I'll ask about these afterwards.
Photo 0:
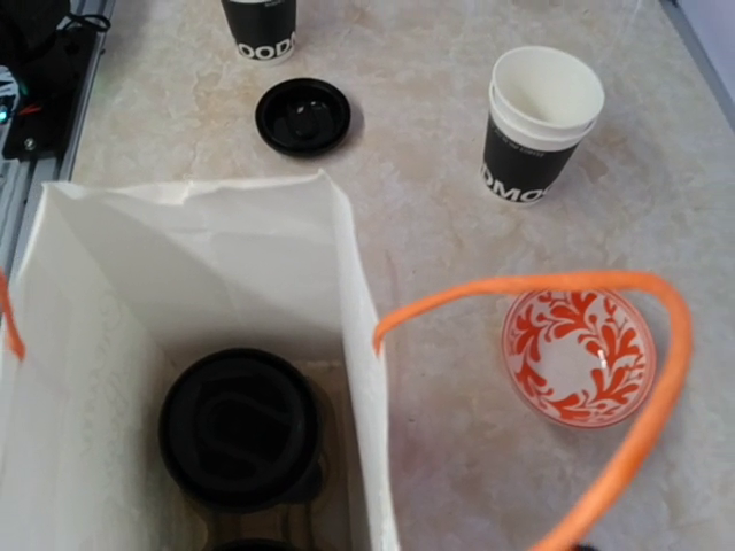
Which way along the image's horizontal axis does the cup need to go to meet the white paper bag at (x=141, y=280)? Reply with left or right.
left

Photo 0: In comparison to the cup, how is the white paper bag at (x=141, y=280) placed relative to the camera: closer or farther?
closer

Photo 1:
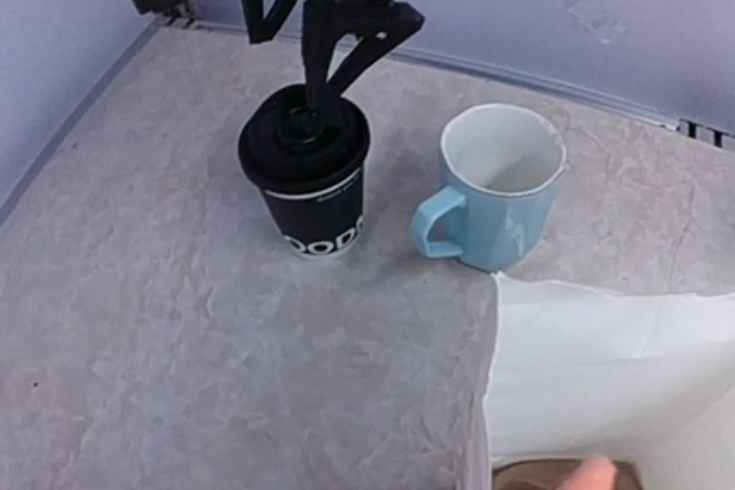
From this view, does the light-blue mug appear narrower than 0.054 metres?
no

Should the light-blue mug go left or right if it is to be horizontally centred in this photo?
left

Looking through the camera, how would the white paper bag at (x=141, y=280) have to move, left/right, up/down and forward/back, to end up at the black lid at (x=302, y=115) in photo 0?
0.047 metres right / 0.159 metres up / 0.290 metres forward

